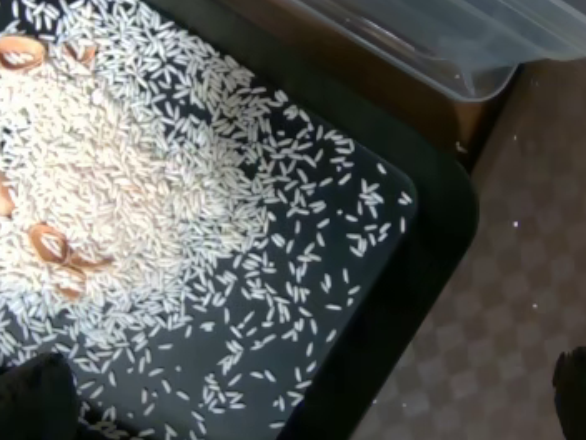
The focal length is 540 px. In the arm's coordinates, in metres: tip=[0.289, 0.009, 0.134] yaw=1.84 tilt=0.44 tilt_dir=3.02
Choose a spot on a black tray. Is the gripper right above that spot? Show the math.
Black tray: at (368, 347)
Going straight down, the gripper lands at: (251, 248)
Gap right in the picture ≈ 0.050 m
Gap up in the picture ≈ -0.042 m
Picture right, in the arm's axes = (cos(yaw), sin(yaw)) = (cos(1.84), sin(1.84)) = (-0.266, 0.964)
Picture up, in the arm's axes = (-sin(yaw), cos(yaw)) = (-0.964, -0.266)
Move = gap right · picture right + gap up · picture up = 0.050 · (-0.266, 0.964) + (-0.042) · (-0.964, -0.266) = (0.027, 0.059) m
Goal = tip + move = (0.289, 0.009) + (0.027, 0.059) = (0.316, 0.068) m
Distance to move = √(0.027² + 0.059²) = 0.065 m
Lined up (within 0.02 m)? 0.065 ≥ 0.02, so no
